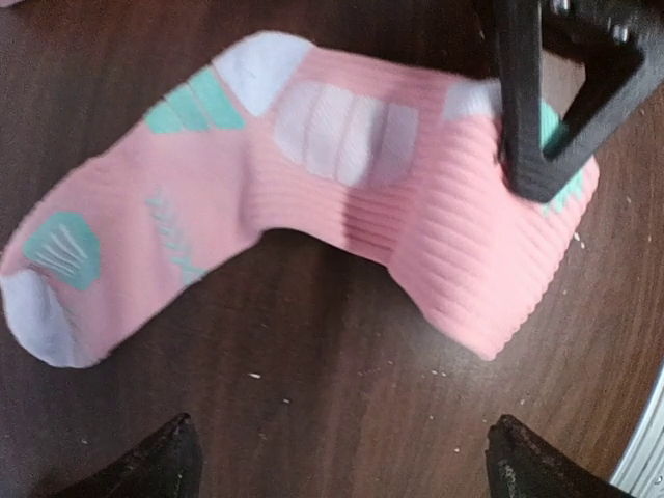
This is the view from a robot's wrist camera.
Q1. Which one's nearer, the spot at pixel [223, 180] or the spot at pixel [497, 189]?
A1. the spot at pixel [497, 189]

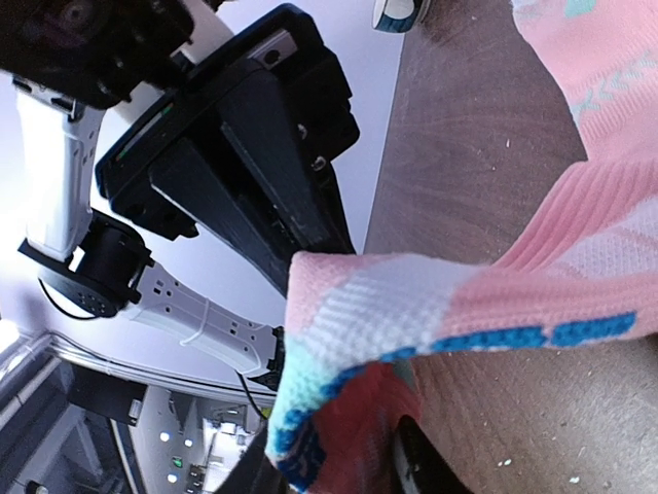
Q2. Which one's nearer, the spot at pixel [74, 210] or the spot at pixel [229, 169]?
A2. the spot at pixel [229, 169]

